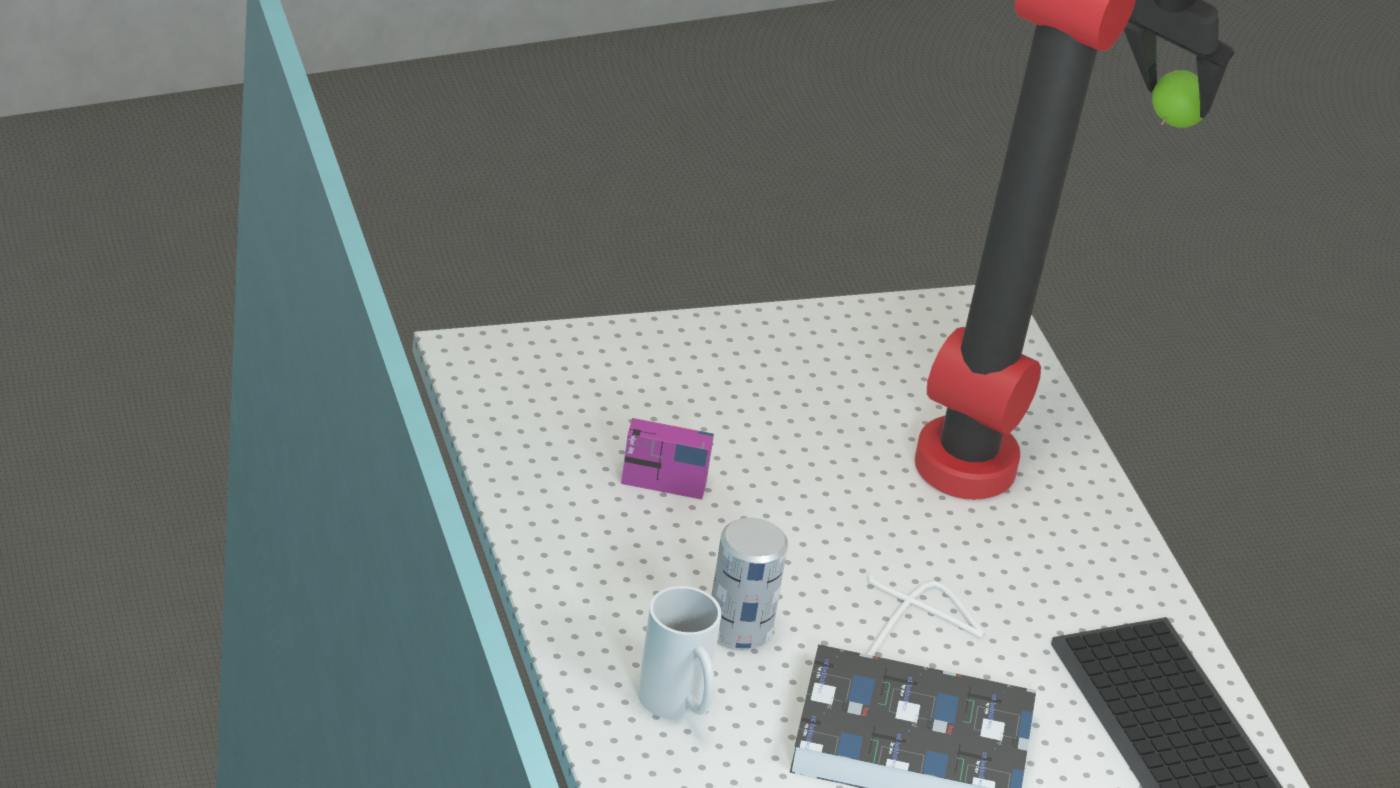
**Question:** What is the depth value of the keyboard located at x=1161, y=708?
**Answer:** About 3.27 m.

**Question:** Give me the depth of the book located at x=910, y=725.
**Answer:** About 3.18 m.

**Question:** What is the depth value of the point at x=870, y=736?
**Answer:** About 3.17 m.

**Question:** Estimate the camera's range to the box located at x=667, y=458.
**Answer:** About 3.44 m.

